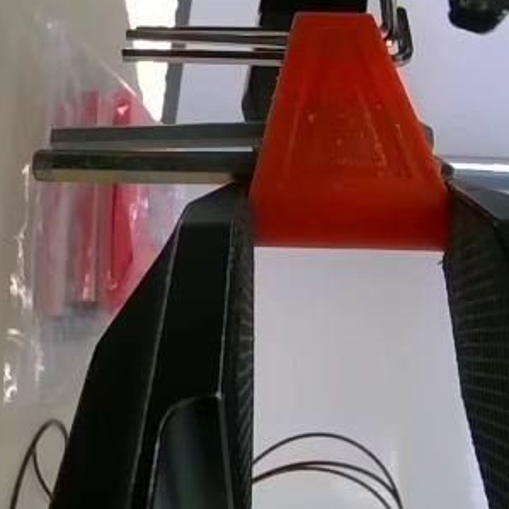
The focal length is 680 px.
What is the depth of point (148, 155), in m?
0.107
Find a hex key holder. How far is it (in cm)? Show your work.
Position in the image: (348, 133)
Edges: (264, 128), (424, 132)
Size in pixels = sqrt((424 - 264)^2 + (132 - 128)^2) = 160 px
True size ≈ 2.4 cm
Depth = focal length * true size / size in pixels = 680 * 2.4 / 160 = 10.2 cm
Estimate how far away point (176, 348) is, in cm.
6.3
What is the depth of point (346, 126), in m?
0.103
